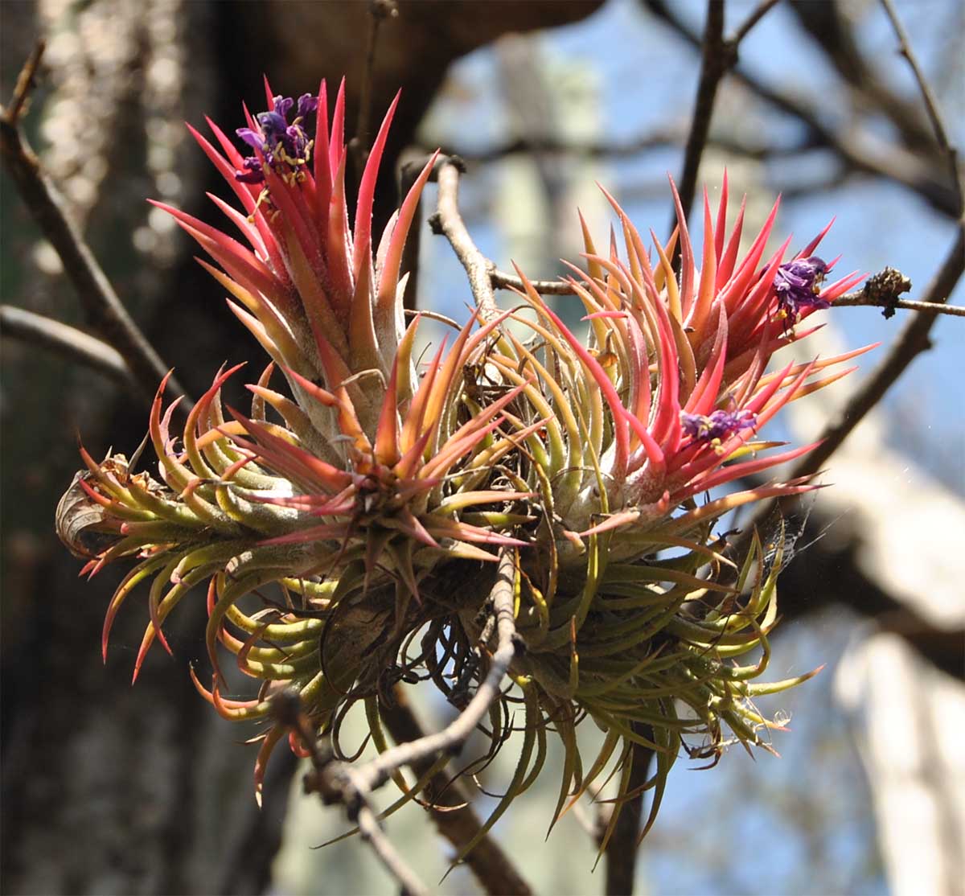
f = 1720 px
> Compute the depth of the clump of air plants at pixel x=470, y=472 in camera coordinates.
around 42.3 centimeters
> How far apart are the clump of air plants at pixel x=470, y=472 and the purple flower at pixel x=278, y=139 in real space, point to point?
around 9.3 centimeters
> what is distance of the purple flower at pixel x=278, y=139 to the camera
around 41.6 centimeters
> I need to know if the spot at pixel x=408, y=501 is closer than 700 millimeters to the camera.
yep
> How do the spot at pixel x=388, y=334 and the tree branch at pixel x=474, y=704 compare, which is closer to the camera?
the tree branch at pixel x=474, y=704
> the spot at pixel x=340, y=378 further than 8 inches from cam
yep
